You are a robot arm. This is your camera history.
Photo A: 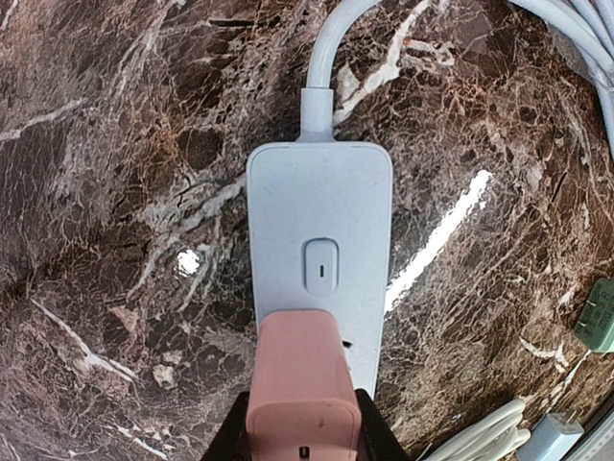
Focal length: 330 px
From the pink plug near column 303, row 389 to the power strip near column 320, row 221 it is 4.8 cm.
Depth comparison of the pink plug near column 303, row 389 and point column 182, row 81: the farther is point column 182, row 81.
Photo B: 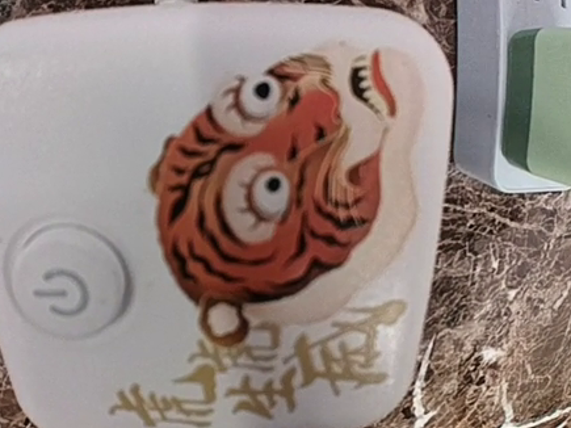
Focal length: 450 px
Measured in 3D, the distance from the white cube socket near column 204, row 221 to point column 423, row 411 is 18.5 cm.
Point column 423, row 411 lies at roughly 18.9 cm from the camera.
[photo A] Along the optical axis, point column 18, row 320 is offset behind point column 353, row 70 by 2.5 cm.
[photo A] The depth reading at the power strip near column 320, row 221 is 9.7 cm.
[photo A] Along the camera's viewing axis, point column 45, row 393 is 15.1 cm out.
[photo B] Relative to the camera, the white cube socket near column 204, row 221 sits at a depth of 4.4 cm.
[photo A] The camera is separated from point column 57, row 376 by 14.6 cm.
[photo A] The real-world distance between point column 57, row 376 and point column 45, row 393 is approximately 2.8 cm.
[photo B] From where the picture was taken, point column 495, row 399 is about 20.0 cm away.
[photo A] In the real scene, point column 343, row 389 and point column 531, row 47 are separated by 15.8 cm, point to point.
